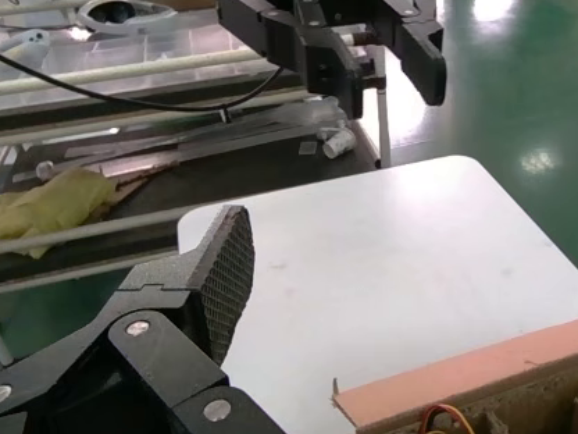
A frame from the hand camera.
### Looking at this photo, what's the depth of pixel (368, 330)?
34 in

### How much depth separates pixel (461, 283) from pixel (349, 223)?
6 in

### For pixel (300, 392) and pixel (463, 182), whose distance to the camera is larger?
Pixel (463, 182)

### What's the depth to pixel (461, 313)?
34 in

